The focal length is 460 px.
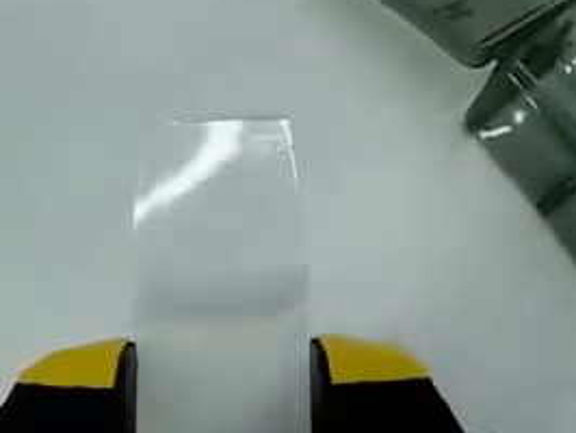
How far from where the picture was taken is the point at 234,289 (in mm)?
136

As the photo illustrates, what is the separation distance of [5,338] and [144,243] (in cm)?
5.8

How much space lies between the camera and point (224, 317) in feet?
0.434

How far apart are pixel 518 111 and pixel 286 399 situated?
0.174m

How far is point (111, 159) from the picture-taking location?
15.9cm

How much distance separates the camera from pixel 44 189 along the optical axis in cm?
14.8

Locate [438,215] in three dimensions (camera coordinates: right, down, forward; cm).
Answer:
(5.9, 0.1, 17.3)

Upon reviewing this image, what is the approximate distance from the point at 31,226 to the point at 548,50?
268 millimetres

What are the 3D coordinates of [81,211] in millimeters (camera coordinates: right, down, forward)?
(-71, 0, 148)

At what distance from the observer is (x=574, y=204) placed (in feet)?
0.614

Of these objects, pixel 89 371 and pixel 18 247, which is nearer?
pixel 89 371

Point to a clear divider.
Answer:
(213, 191)

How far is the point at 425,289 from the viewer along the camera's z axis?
6.25 inches

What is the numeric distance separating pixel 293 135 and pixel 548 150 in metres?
0.130

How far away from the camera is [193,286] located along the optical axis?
0.135 metres

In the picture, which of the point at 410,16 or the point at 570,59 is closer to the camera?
the point at 410,16

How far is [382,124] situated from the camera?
18.7 centimetres

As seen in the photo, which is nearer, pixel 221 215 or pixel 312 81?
pixel 221 215
